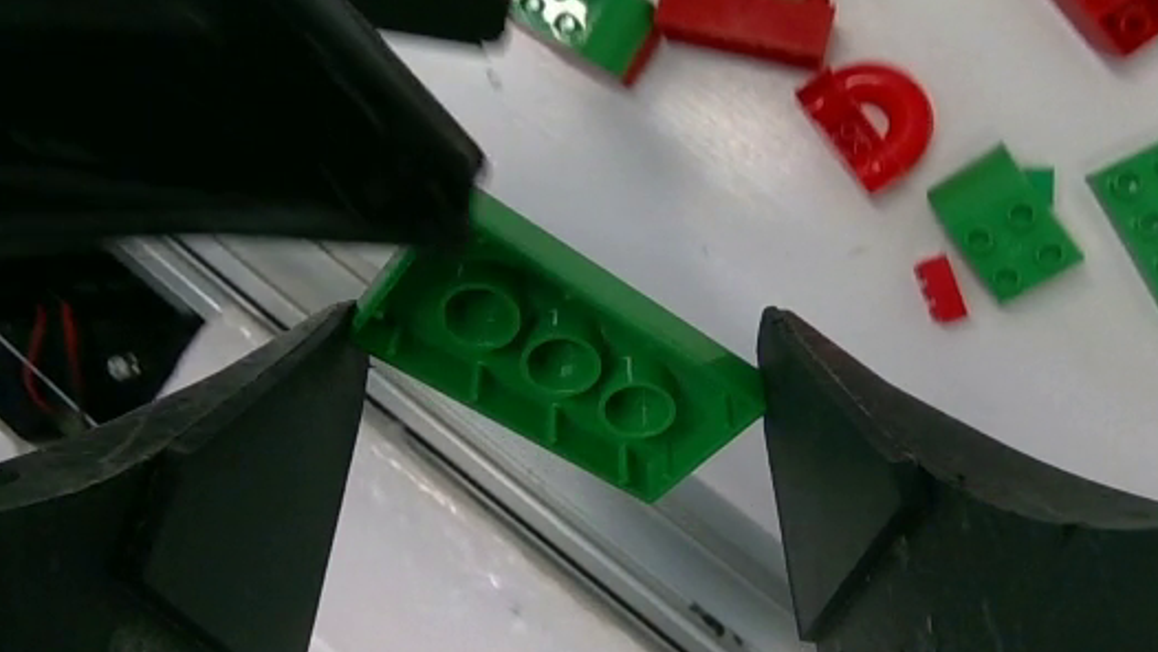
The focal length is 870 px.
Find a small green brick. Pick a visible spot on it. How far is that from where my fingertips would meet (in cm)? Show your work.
Where the fingertips would meet: pixel (559, 329), depth ≈ 14.9 cm
Small green brick: pixel (993, 212), depth ≈ 29.8 cm
Ahead = object depth − fingertip depth = 29.8 − 14.9 = 14.9 cm
Right of the fingertips ≈ 14.5 cm
Down from the fingertips ≈ -2.1 cm
Straight-line distance = √(ahead² + right² + down²) = √(14.9² + 14.5² + (-2.1)²) = 20.9 cm
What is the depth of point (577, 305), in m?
0.136
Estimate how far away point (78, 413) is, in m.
0.403
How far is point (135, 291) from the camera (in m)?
0.398
